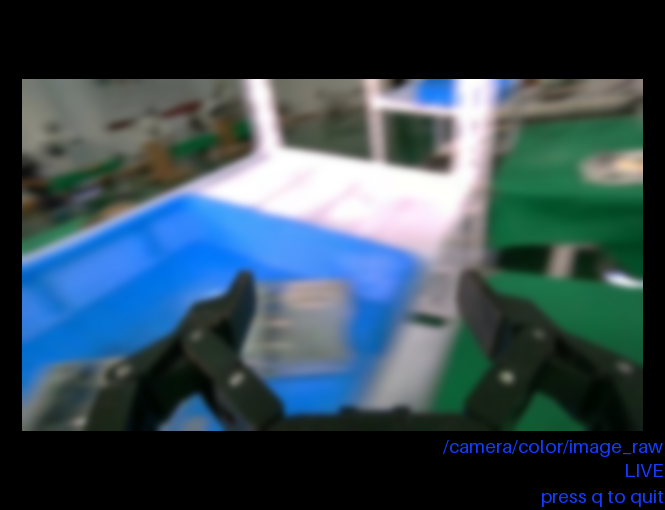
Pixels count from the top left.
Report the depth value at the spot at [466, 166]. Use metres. Approximately 0.551 metres.
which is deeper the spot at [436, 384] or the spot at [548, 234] The spot at [548, 234] is more distant.
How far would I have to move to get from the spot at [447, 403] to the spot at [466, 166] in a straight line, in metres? About 0.393 metres apart.
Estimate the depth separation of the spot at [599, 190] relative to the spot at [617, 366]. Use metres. Depth difference is 0.933 metres.
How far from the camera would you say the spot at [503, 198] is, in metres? The camera is 1.103 metres from the spot at [503, 198].
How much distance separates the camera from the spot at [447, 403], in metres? The camera is 0.493 metres from the spot at [447, 403].
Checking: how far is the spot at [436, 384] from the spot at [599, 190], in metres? I get 0.955 metres.
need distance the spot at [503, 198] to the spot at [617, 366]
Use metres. Approximately 1.158 metres.
